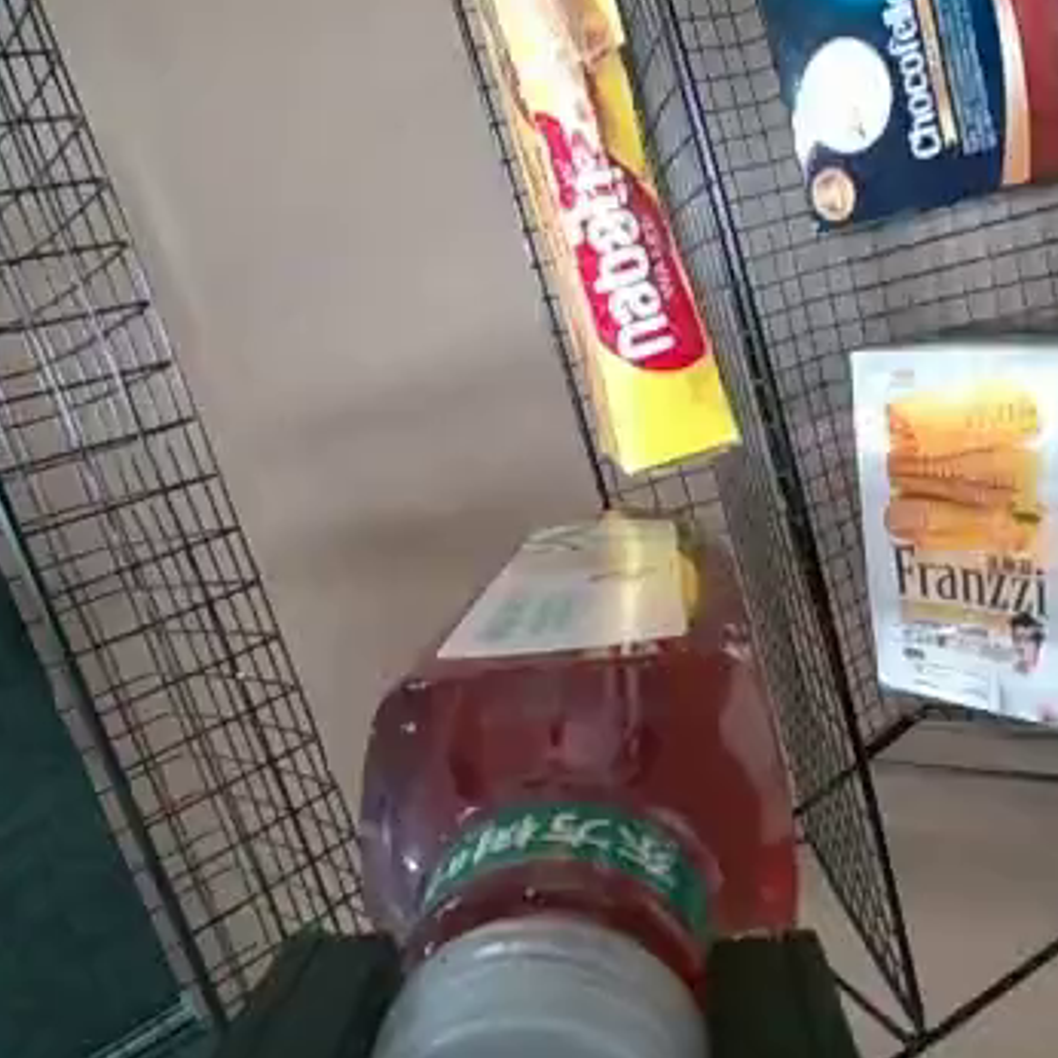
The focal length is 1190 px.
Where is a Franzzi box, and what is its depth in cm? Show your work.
Pixel: (986, 524)
Edge pixels: (978, 339), (989, 714)
Size in the image = √((989 − 978)² + (714 − 339)²) = 375 px
Real size ≈ 16.1 cm
Depth = focal length × real size ÷ size in the image = 1190 × 16.1 ÷ 375 = 51.1 cm
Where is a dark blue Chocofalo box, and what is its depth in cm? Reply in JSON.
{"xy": [934, 25], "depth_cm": 41.0}
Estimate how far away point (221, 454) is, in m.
1.04
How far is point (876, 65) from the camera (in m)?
0.43
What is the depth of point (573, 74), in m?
0.33
